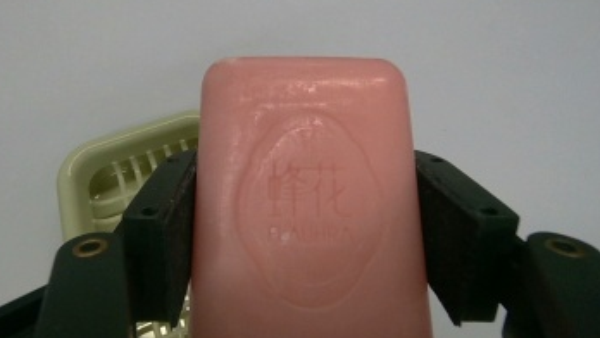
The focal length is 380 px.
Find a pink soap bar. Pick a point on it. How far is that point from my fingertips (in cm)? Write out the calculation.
Where the fingertips would meet: at (292, 180), depth ≈ 11.4 cm
Pink soap bar: at (309, 288), depth ≈ 7.0 cm
Forward = object depth - fingertip depth = 7.0 - 11.4 = -4.4 cm
Right of the fingertips ≈ 0.0 cm
Down from the fingertips ≈ 1.8 cm
Straight-line distance = √(forward² + right² + down²) = √((-4.4)² + 0.0² + 1.8²) = 4.8 cm
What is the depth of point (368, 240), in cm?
7.3
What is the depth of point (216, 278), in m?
0.072
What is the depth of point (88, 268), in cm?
6.0
